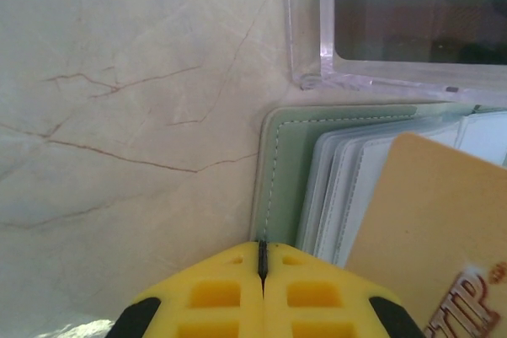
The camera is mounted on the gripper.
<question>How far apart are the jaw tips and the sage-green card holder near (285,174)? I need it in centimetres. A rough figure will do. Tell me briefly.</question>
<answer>About 3 cm.</answer>
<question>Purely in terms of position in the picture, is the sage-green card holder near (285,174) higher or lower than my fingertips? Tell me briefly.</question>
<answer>The sage-green card holder near (285,174) is higher in the picture.</answer>
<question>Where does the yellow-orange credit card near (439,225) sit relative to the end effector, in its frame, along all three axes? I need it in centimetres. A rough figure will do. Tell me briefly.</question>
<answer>Shift 4 cm right, 3 cm up and 2 cm back.</answer>
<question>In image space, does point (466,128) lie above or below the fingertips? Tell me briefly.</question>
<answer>In the picture, point (466,128) is above the fingertips.</answer>
